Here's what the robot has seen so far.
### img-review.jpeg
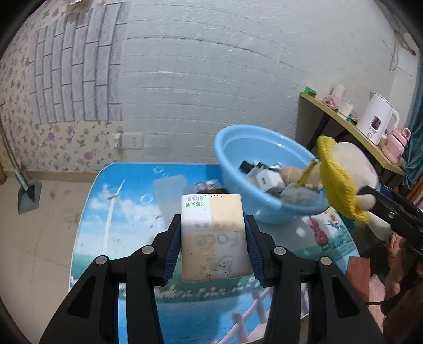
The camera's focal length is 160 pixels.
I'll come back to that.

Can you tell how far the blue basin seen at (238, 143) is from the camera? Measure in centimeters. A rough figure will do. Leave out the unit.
35
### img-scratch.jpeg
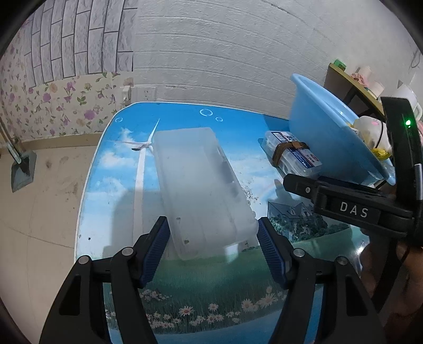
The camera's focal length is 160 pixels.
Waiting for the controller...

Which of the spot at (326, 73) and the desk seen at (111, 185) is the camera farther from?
spot at (326, 73)
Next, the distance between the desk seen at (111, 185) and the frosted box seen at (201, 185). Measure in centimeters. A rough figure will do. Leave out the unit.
9
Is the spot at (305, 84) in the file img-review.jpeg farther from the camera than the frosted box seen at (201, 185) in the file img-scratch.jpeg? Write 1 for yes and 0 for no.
1
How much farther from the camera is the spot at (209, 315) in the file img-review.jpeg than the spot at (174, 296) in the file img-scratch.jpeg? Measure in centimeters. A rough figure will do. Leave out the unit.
6
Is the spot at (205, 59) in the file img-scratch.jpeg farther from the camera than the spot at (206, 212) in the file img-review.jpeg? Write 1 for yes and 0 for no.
1
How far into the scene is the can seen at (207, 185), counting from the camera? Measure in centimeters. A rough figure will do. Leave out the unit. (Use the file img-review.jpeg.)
29
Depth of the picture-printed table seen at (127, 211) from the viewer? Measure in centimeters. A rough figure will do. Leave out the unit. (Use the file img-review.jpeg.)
24
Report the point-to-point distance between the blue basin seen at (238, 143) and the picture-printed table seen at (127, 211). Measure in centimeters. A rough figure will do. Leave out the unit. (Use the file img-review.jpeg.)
27
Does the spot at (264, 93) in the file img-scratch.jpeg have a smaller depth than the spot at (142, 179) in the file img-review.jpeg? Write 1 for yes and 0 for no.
0
